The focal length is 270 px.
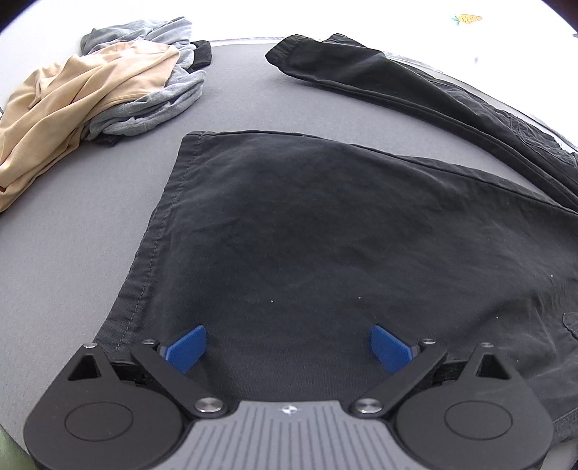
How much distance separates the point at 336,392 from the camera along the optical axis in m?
0.13

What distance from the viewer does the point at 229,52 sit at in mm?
407

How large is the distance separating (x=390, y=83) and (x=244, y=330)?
0.34 m

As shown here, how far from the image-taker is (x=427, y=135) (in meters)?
0.26

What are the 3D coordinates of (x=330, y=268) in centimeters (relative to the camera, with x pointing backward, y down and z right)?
(-16.2, 0.4, 2.5)

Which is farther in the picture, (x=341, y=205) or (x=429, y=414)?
(x=341, y=205)

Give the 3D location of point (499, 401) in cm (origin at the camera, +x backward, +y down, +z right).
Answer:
(-4.8, 3.8, 5.7)

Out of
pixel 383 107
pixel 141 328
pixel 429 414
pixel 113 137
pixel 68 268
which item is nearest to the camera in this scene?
pixel 429 414

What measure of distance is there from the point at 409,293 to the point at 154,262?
0.546ft

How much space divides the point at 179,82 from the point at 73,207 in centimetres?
21.9

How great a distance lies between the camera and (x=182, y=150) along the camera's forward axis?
0.20 m

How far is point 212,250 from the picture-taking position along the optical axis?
158 millimetres

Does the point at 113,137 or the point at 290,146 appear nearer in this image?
the point at 290,146

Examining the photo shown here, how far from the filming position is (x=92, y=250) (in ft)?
0.59

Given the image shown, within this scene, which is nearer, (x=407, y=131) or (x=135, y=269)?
(x=135, y=269)

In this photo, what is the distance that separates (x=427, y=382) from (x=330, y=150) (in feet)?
0.55

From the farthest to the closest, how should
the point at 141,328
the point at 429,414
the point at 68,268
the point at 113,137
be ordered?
the point at 113,137 → the point at 68,268 → the point at 141,328 → the point at 429,414

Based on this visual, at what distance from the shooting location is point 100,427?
0.139 ft

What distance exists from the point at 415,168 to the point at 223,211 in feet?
0.50

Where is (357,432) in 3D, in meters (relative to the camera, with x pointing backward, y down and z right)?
(-0.050, 0.038, 0.015)

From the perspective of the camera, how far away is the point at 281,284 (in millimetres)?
157

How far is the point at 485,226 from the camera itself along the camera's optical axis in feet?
0.59

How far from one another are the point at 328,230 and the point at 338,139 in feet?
0.42
